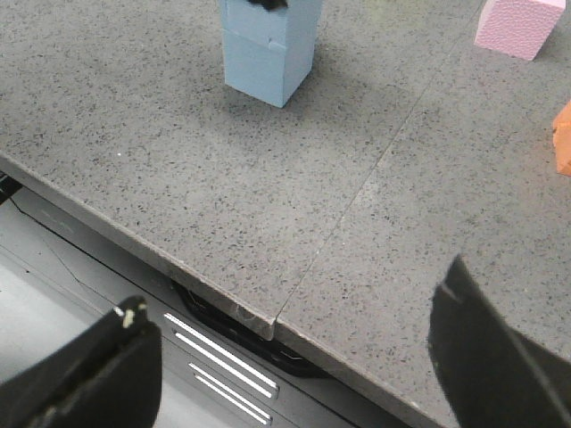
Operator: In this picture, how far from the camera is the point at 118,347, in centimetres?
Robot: 9.2 cm from the camera.
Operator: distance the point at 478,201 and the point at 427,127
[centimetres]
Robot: I'd say 8.2 cm.
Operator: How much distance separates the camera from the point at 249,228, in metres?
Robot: Approximately 0.322 m.
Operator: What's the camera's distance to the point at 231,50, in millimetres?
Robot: Its depth is about 369 mm.
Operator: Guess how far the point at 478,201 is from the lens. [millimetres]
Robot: That's 347 mm.
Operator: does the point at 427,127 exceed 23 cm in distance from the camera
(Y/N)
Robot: Y
